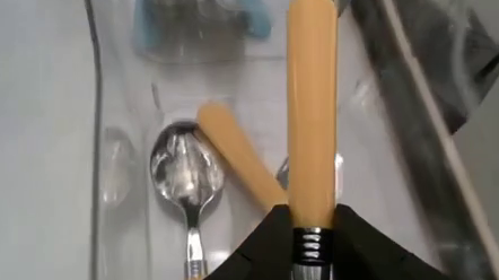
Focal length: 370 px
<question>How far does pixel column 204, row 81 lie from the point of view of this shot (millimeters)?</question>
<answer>~256 mm</answer>
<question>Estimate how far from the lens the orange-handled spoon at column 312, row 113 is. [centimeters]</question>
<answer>~10.2 cm</answer>
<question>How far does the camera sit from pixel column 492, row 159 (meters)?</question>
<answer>~1.286 m</answer>
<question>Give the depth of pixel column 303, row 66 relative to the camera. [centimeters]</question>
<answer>~10.6 cm</answer>
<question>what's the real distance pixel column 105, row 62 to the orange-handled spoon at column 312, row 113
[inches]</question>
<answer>~7.7 in</answer>
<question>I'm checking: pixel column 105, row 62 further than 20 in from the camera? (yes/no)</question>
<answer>no</answer>
